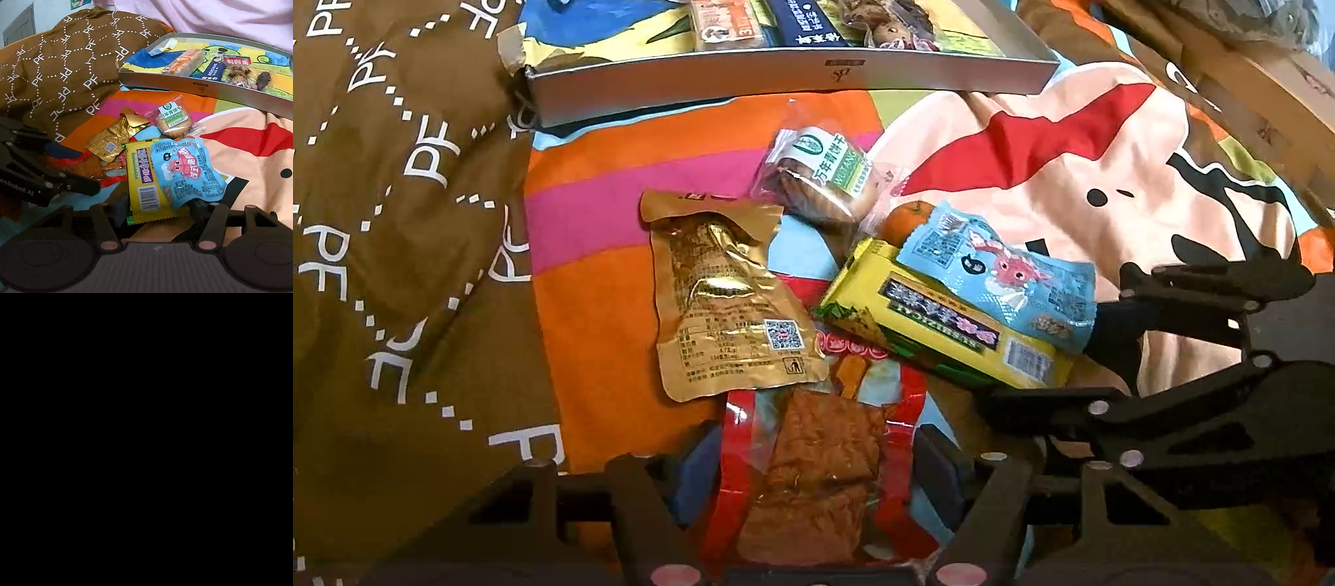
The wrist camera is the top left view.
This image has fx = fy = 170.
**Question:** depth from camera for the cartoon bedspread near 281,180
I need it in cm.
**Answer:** About 12.7 cm

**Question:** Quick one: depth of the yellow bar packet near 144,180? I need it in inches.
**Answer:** About 5.7 in

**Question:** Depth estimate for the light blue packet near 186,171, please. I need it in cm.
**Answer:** About 13.9 cm

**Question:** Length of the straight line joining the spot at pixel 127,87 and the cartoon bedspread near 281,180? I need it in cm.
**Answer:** About 31.3 cm

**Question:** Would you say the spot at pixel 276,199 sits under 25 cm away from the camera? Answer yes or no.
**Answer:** Yes

